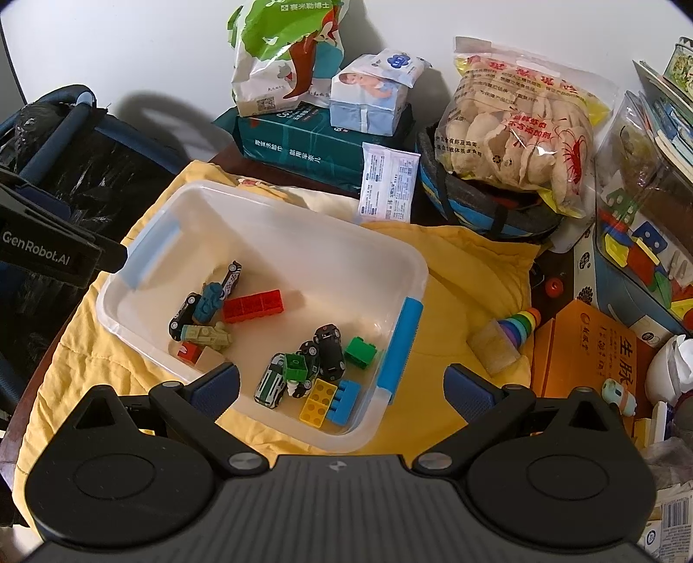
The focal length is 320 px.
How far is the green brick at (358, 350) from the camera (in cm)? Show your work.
Real size ≈ 3.2 cm
Opposite edges: (347, 345), (373, 359)
Size in the image = sqrt((373 - 347)^2 + (359 - 345)^2) = 30 px
Depth = focal length * real size / size in the image = 320 * 3.2 / 30 = 34.1 cm
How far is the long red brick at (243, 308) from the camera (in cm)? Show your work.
Real size ≈ 7.5 cm
Opposite edges: (222, 313), (282, 300)
Size in the image = sqrt((282 - 222)^2 + (313 - 300)^2) = 61 px
Depth = focal length * real size / size in the image = 320 * 7.5 / 61 = 39.3 cm
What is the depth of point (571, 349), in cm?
30.0
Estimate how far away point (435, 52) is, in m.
0.430
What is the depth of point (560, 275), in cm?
47.7
